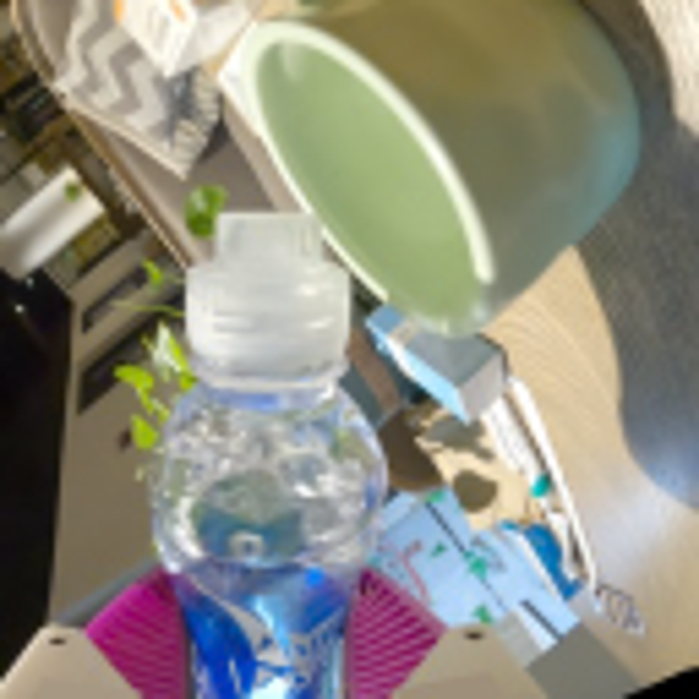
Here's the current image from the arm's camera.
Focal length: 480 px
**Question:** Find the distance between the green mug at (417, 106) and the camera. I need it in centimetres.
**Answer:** 7

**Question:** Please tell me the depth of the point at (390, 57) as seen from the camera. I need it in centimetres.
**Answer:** 7

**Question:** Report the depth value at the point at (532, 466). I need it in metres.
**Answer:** 0.34

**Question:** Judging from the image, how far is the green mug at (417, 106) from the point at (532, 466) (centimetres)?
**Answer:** 33

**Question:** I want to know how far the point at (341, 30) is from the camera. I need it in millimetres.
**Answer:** 77

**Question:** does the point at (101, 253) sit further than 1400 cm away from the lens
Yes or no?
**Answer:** No

